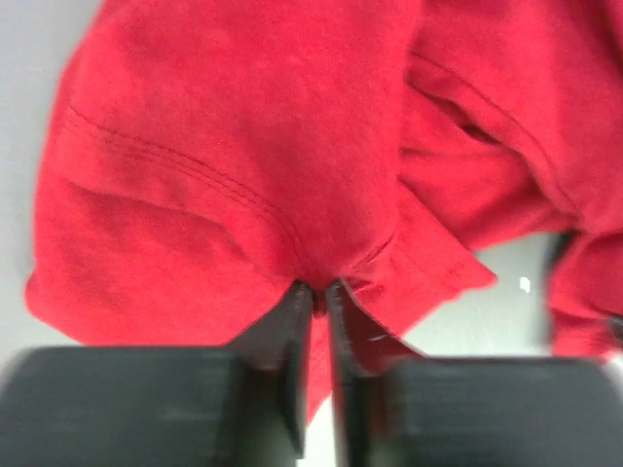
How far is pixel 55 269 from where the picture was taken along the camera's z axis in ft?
0.423

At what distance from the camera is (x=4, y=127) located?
0.123m

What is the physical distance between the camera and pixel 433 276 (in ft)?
0.541

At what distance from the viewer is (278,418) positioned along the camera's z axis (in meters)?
0.055

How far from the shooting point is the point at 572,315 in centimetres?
20.4

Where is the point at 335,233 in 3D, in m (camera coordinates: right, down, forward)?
(0.006, 0.000, 0.128)

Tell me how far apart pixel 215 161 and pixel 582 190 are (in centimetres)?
14.2

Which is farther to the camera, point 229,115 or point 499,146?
point 499,146

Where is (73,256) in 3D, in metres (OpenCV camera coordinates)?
(-0.083, 0.008, 0.129)

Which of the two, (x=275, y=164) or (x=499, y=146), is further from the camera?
(x=499, y=146)

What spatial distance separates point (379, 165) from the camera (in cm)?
12.3

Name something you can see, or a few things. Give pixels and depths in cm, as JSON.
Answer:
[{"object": "dark red t-shirt", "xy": [244, 146], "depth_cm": 11.7}]

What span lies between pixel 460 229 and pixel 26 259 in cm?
17.4

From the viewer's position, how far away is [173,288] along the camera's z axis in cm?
14.3

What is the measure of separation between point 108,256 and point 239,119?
2.64 inches

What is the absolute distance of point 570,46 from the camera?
131 mm

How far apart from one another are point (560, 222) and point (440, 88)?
9.0 centimetres
